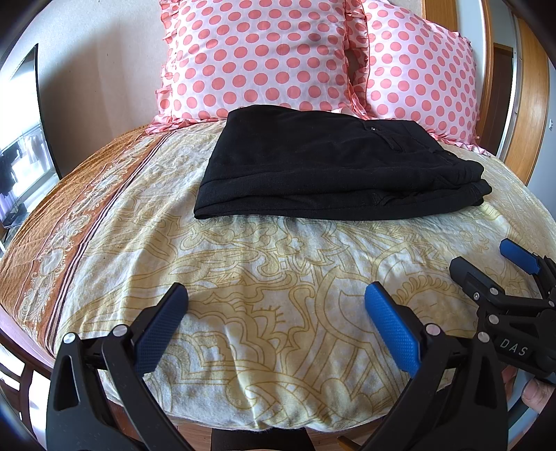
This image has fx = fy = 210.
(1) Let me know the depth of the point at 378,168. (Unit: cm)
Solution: Depth: 16.2 cm.
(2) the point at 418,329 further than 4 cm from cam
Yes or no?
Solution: Yes
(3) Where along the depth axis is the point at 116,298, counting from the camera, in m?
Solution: 0.107 m from the camera.
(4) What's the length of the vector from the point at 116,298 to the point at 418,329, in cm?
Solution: Roughly 16.9 cm.
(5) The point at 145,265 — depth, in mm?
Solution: The point at 145,265 sits about 127 mm away.
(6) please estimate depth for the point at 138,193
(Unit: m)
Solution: Close to 0.201 m.
